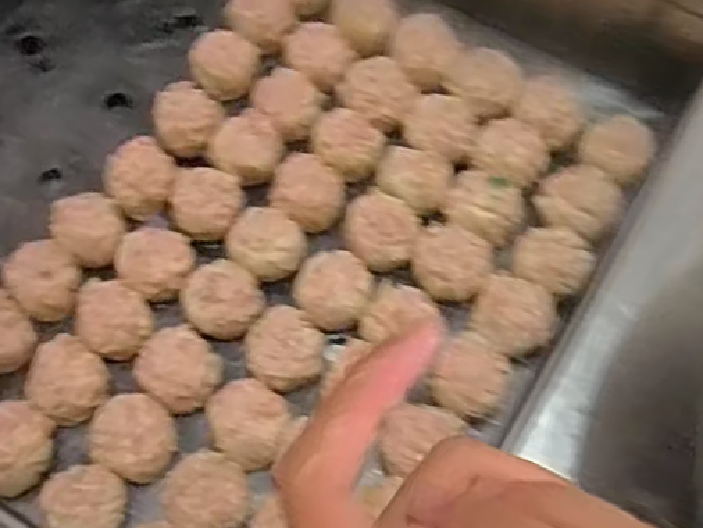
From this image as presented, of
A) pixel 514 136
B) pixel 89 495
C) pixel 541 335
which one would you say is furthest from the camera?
pixel 514 136

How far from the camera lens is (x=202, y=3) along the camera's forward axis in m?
0.544

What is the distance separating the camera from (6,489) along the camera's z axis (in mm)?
354

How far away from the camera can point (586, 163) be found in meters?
0.449

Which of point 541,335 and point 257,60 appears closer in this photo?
point 541,335

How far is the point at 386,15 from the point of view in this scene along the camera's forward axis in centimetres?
48.9

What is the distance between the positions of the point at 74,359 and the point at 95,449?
0.048 meters

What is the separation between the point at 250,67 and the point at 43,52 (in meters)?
0.129

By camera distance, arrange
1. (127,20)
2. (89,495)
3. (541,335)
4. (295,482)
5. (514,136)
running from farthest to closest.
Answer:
(127,20)
(514,136)
(541,335)
(89,495)
(295,482)

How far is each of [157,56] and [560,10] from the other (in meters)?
0.251

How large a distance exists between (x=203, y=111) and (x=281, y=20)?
3.33 inches

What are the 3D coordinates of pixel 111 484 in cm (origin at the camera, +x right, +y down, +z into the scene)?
(-11.5, 10.5, 35.6)

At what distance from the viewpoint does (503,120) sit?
46.2 centimetres

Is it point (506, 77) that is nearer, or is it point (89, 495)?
point (89, 495)

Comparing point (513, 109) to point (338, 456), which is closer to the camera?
point (338, 456)

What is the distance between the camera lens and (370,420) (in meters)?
0.180

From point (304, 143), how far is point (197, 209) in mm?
75

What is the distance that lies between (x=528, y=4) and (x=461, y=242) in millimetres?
188

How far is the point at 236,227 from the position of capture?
0.426m

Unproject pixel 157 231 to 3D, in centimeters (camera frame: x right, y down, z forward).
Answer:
(-10.7, -1.7, 42.5)

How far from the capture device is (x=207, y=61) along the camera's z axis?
46.7 centimetres

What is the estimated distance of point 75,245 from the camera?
409 millimetres

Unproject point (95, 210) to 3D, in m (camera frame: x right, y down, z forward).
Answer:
(-0.140, -0.028, 0.418)
